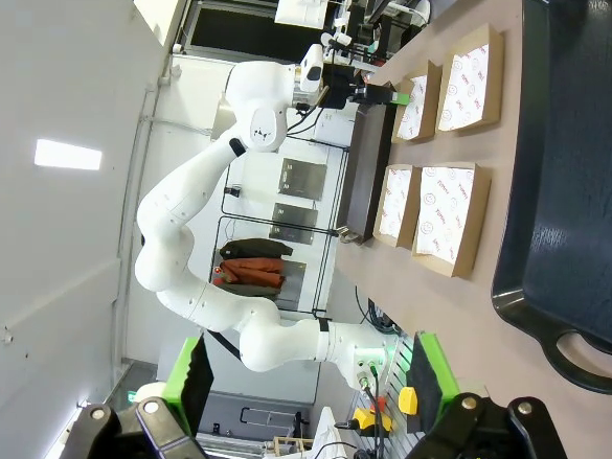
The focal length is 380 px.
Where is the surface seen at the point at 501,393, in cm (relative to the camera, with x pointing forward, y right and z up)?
(33.6, 20.7, -17.2)

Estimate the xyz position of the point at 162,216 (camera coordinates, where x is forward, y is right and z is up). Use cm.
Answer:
(71.4, -28.4, 2.6)

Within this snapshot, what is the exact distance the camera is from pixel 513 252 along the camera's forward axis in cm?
34.4

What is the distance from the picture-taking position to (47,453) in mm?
2074

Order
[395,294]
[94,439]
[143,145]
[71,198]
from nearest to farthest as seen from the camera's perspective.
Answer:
[94,439]
[395,294]
[71,198]
[143,145]

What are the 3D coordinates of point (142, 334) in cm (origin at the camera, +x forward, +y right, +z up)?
(404.2, -191.1, -122.1)

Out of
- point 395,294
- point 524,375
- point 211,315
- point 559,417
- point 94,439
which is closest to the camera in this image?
point 94,439

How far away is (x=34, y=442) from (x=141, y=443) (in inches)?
118.82

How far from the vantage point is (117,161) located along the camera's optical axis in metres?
3.139

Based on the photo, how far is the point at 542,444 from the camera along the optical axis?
0.071 meters

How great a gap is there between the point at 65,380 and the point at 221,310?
259.9cm

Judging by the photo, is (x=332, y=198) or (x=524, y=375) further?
(x=332, y=198)

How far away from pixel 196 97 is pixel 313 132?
139.9 centimetres

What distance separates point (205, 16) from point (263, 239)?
268.0 centimetres

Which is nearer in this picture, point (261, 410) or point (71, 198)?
point (71, 198)

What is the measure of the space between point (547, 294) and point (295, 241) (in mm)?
4032

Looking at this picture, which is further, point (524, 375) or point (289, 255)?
point (289, 255)

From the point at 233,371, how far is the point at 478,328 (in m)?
4.212

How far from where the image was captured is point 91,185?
269.9cm

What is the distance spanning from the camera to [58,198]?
2.212 m

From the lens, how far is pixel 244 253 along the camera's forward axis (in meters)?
3.991

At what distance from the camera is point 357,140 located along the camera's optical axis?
1.068m

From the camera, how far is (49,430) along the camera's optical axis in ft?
7.055
